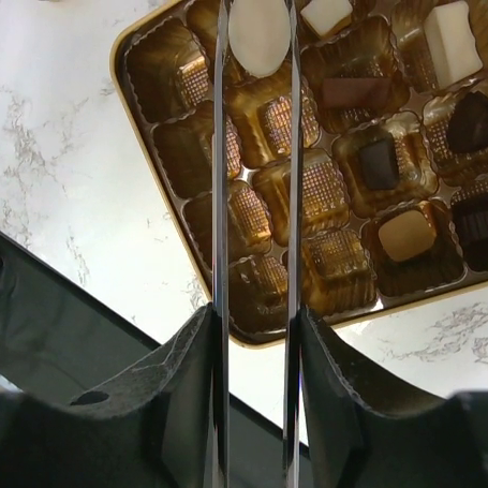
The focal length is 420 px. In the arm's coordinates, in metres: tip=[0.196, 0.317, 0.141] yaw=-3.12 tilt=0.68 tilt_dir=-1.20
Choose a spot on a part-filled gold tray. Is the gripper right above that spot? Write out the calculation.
Part-filled gold tray: at (162, 56)
Spot straight below the gripper: (307, 249)
Error right in the picture ≈ -0.080 m
Error up in the picture ≈ 0.110 m
Picture right, in the arm's axes = (cos(yaw), sin(yaw)) = (cos(-3.12), sin(-3.12)) = (-1.000, -0.022)
Picture up, in the arm's axes = (-sin(yaw), cos(yaw)) = (0.022, -1.000)
Move = error right * picture right + error up * picture up = -0.080 * (-1.000, -0.022) + 0.110 * (0.022, -1.000) = (0.082, -0.108) m
New position = tip + move = (0.196, 0.317) + (0.082, -0.108) = (0.278, 0.209) m
Distance to move = sqrt(0.082^2 + (-0.108)^2) = 0.136 m
Lined up (within 0.02 m)? 0.136 >= 0.02, so no
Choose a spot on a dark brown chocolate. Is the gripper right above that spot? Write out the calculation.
Dark brown chocolate: at (476, 122)
Spot straight below the gripper: (307, 249)
Error right in the picture ≈ 0.085 m
Error up in the picture ≈ 0.072 m
Picture right, in the arm's axes = (cos(yaw), sin(yaw)) = (cos(-3.12), sin(-3.12)) = (-1.000, -0.022)
Picture up, in the arm's axes = (-sin(yaw), cos(yaw)) = (0.022, -1.000)
Move = error right * picture right + error up * picture up = 0.085 * (-1.000, -0.022) + 0.072 * (0.022, -1.000) = (-0.083, -0.074) m
New position = tip + move = (0.196, 0.317) + (-0.083, -0.074) = (0.113, 0.243) m
Distance to move = sqrt((-0.083)^2 + (-0.074)^2) = 0.111 m
Lined up (within 0.02 m)? 0.111 >= 0.02, so no
